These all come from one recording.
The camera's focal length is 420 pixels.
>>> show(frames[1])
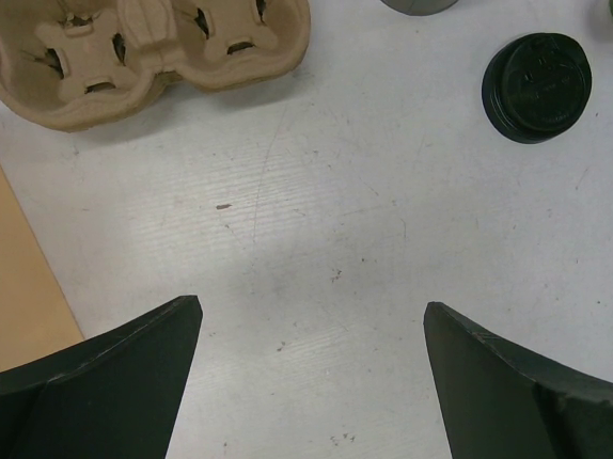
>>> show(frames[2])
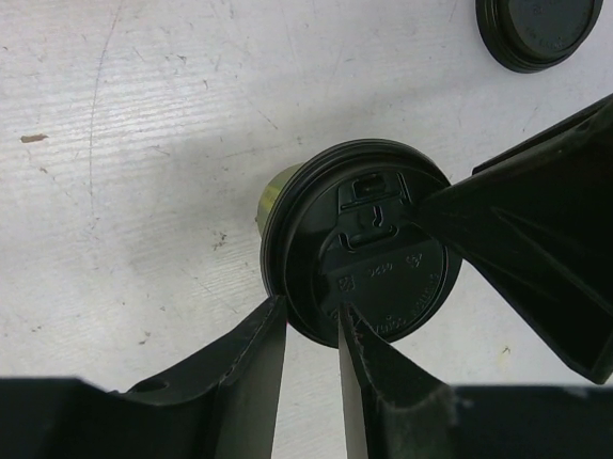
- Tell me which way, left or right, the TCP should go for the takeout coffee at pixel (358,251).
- right
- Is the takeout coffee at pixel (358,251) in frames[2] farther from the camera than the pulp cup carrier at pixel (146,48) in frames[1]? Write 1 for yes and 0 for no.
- 0
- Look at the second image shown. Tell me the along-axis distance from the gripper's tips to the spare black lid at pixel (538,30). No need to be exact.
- 214 millimetres
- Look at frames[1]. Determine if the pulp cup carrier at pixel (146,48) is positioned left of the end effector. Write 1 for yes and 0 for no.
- 1
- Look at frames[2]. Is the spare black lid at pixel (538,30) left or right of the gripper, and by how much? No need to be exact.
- right 144 millimetres
